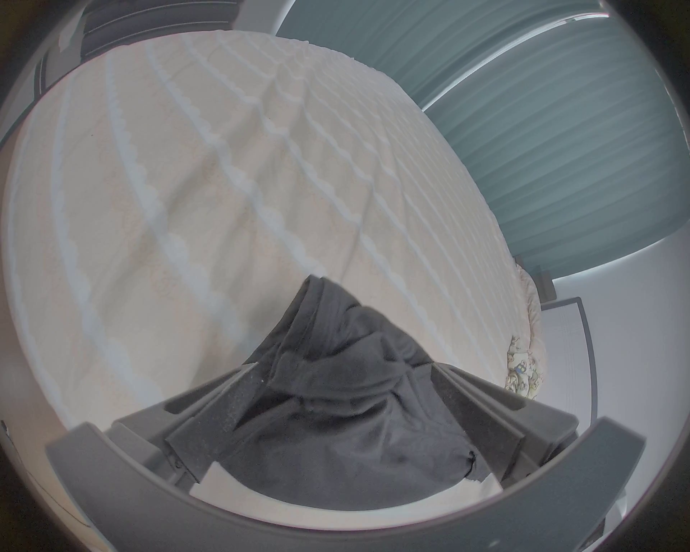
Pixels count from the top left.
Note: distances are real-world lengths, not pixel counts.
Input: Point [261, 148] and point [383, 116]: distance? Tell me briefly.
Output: Looks like 39.4 cm.
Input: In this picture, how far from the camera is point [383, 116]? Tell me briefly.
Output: Estimated at 37.6 cm.
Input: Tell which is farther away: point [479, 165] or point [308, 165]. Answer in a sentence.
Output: Point [479, 165] is further away.
